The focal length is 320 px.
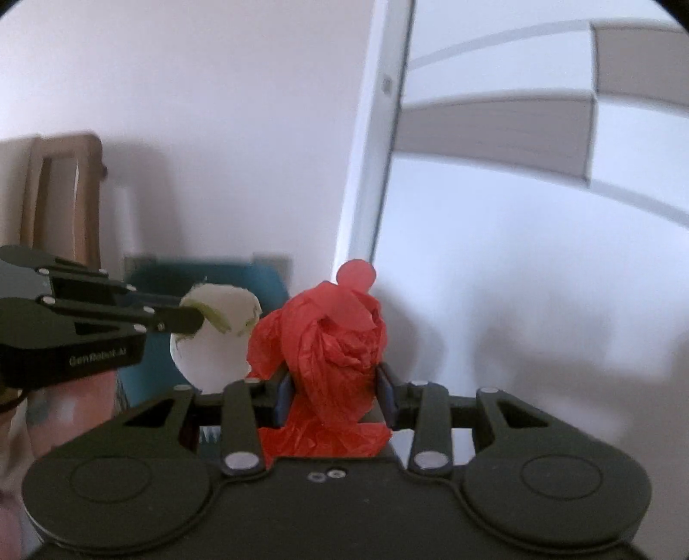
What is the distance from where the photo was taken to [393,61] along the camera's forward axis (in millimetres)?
512

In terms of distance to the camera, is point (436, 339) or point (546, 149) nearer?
point (546, 149)

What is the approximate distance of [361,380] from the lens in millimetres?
129

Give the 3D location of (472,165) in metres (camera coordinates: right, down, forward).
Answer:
(0.174, -0.175, 0.401)

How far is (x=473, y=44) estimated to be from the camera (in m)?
0.356

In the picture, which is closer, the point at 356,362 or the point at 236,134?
the point at 356,362

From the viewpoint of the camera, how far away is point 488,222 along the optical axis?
0.381 metres

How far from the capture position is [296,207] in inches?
24.51

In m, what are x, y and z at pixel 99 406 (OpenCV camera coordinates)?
(-0.401, 0.185, 0.393)

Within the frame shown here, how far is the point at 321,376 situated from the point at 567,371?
28.3 cm

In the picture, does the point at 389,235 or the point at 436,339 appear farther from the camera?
the point at 389,235

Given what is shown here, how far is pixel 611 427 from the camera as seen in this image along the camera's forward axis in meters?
0.210

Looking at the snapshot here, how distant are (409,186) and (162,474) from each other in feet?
1.843

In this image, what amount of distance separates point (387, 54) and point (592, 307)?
1.840ft

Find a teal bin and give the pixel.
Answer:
(206, 280)

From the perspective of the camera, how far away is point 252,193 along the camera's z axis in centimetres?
58.3

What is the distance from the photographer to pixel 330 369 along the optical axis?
0.127m

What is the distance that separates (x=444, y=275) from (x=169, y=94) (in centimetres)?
57.7

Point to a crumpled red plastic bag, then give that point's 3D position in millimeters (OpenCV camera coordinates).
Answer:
(331, 345), at (-5, 21, 125)
